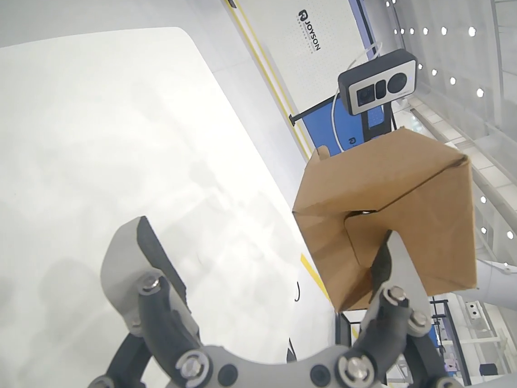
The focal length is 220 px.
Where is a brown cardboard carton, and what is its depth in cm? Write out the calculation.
Pixel: (414, 183)
Edges: (302, 233), (472, 201)
Apparent span = √((472 - 302)² + (233 - 201)²) = 173 px
Actual span ≈ 8.3 cm
Distance from the camera = focal length × actual span / apparent span = 220 × 8.3 / 173 = 10.6 cm
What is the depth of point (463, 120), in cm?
483.0
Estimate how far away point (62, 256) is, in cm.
17.9
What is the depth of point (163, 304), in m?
0.069
